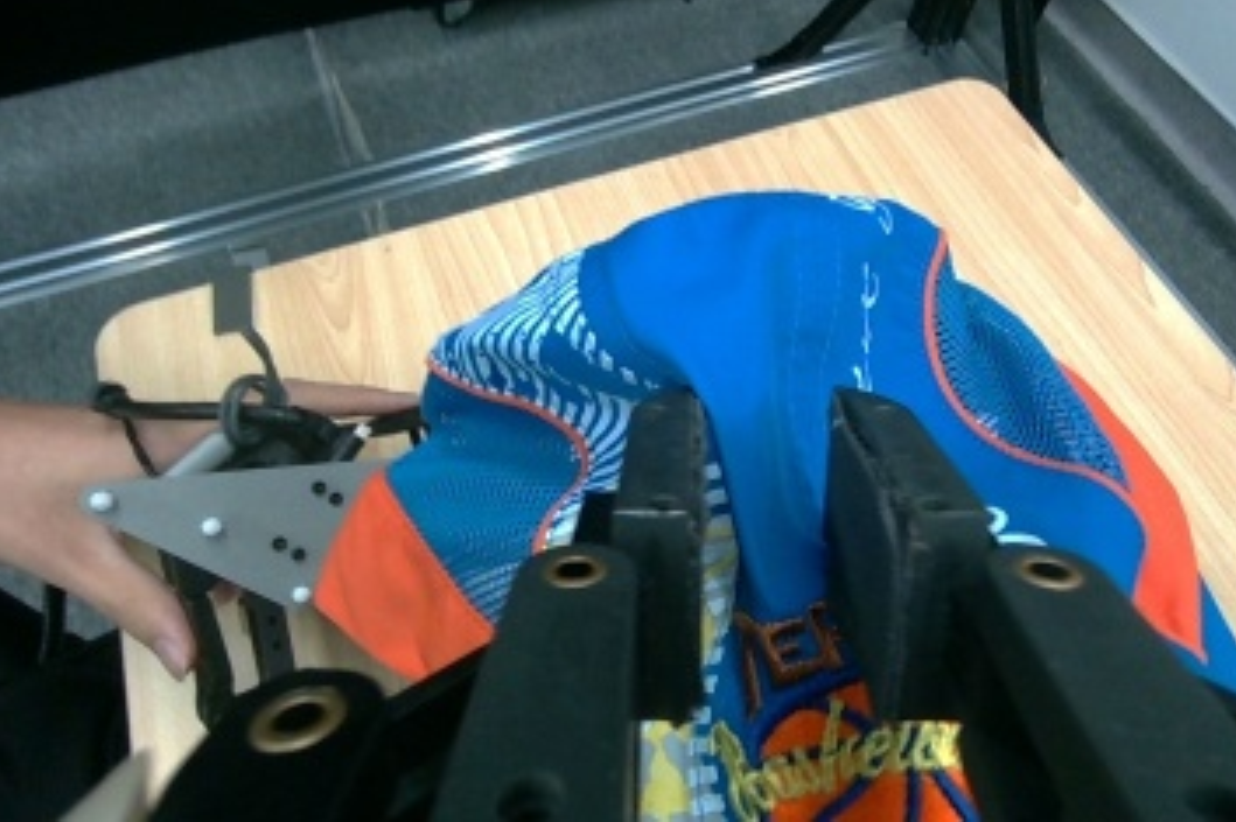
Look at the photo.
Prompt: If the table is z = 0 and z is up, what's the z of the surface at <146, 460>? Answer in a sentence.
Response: The surface at <146, 460> is 0.102 m above the table.

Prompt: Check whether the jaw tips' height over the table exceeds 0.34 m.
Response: No

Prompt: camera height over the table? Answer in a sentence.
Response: The camera is 0.366 m above the table.

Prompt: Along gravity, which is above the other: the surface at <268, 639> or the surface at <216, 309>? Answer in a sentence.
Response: The one that's higher is the surface at <268, 639>.

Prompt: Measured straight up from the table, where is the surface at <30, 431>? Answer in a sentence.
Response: Relative to the table, the height of the surface at <30, 431> is 0.104 m.

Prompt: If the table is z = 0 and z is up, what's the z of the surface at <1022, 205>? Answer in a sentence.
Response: Measured up from the table, the surface at <1022, 205> is at 0.000 m.

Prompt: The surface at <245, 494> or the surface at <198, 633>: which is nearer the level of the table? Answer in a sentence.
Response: The one that's lower is the surface at <198, 633>.

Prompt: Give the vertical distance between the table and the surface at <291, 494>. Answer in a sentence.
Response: Measured up from the table, the surface at <291, 494> is at 0.128 m.

